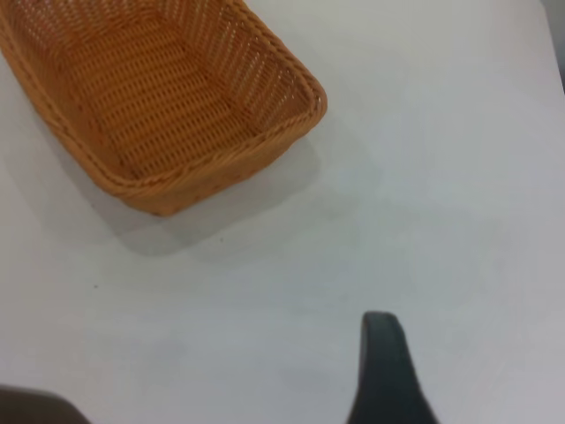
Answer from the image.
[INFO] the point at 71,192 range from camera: 49 cm
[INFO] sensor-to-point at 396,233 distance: 49 cm
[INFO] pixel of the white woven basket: no white woven basket in view
